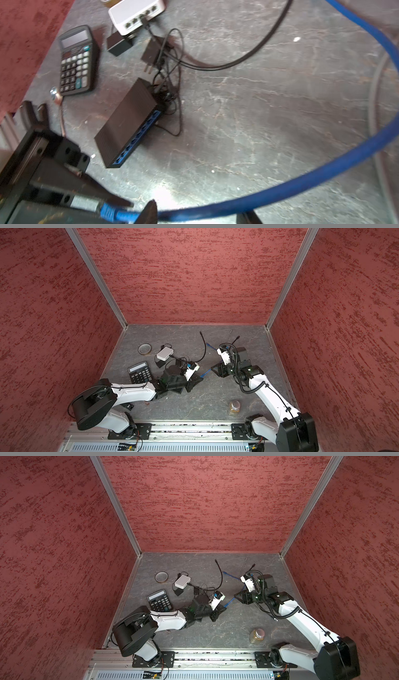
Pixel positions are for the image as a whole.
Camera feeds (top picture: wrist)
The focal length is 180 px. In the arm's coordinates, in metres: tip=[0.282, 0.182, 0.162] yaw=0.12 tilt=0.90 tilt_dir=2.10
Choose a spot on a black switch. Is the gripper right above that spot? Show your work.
Black switch: pixel (127, 123)
Where the gripper would land: (192, 211)
Offset right in the picture ≈ -0.174 m
Offset up in the picture ≈ 0.094 m
Picture right, in the arm's axes = (cos(yaw), sin(yaw)) = (cos(0.12), sin(0.12)) = (0.993, 0.120)
Picture up, in the arm's axes = (-sin(yaw), cos(yaw)) = (-0.120, 0.993)
Move = offset right · picture right + offset up · picture up = -0.174 · (0.993, 0.120) + 0.094 · (-0.120, 0.993) = (-0.184, 0.072) m
Target = tip + move = (0.282, 0.182) + (-0.184, 0.072) = (0.098, 0.254) m
Distance to move = √((-0.184)² + 0.072²) = 0.198 m
Lined up (within 0.02 m)? 0.198 ≥ 0.02, so no
